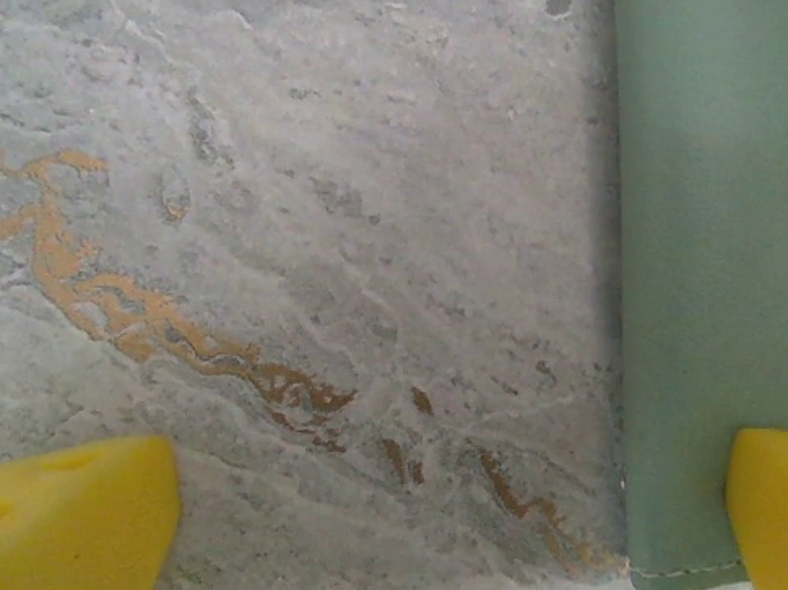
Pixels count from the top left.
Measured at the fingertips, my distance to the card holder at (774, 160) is 6 cm.
